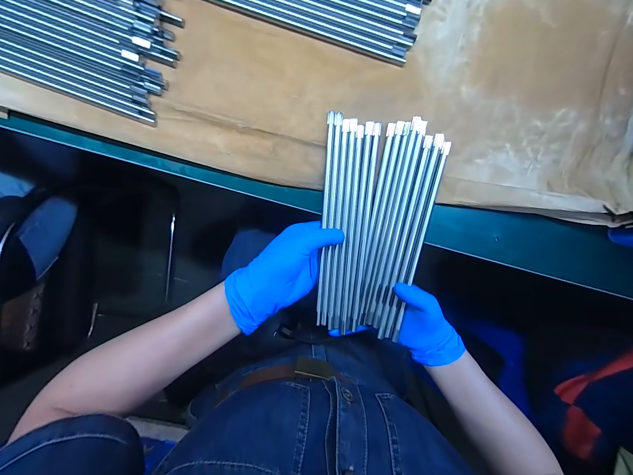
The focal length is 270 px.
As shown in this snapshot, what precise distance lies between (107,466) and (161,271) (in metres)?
0.983

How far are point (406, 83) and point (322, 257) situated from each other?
0.214 metres

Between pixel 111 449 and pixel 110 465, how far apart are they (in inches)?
0.46

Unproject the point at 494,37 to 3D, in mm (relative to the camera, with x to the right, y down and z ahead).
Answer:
(196, -220, 297)

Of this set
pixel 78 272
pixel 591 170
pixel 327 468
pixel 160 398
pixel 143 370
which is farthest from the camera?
pixel 78 272

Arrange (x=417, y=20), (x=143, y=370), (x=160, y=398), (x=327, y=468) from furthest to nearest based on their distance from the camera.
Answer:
(x=160, y=398) → (x=417, y=20) → (x=143, y=370) → (x=327, y=468)

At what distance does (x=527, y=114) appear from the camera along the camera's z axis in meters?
0.310

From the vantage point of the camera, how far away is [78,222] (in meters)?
0.602

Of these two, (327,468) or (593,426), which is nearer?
(327,468)

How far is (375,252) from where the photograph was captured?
1.029 feet

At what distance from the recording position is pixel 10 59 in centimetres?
26.6

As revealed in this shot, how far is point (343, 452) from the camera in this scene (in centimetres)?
21.5

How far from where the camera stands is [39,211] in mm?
491

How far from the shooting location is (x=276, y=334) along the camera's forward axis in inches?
14.88

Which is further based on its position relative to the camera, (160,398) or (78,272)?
(78,272)

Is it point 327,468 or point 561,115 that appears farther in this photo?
point 561,115

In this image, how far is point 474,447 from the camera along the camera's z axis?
0.341 m

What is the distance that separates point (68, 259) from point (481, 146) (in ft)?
2.689

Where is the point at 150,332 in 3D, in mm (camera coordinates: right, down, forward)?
(-165, 94, 268)

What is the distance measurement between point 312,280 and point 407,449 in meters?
0.170

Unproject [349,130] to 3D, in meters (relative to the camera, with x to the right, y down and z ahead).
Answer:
(0.036, -0.118, 0.296)

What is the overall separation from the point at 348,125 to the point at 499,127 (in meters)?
0.176

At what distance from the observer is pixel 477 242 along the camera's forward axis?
32.7 centimetres
